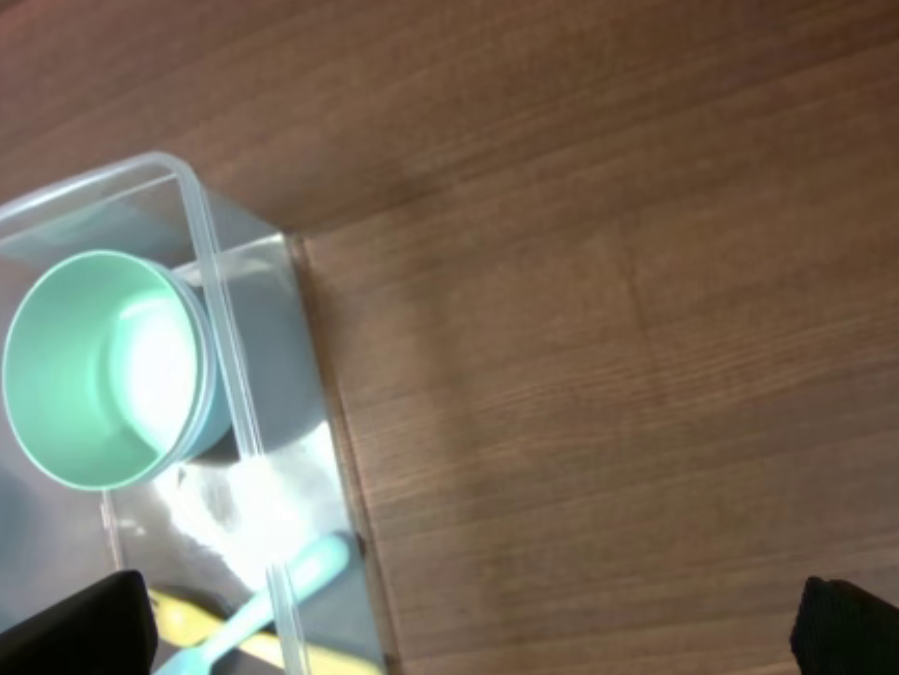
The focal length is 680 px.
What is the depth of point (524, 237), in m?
0.350
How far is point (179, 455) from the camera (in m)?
0.329
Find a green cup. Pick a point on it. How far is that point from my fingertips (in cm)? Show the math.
Where the fingertips would meet: at (490, 606), depth ≈ 9.5 cm
Green cup: at (117, 412), depth ≈ 37.9 cm
Ahead = object depth − fingertip depth = 37.9 − 9.5 = 28.4 cm
Right of the fingertips ≈ -21.2 cm
Down from the fingertips ≈ -0.5 cm
Distance = √(ahead² + right² + down²) = √(28.4² + (-21.2)² + (-0.5)²) = 35.4 cm
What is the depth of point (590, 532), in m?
0.332
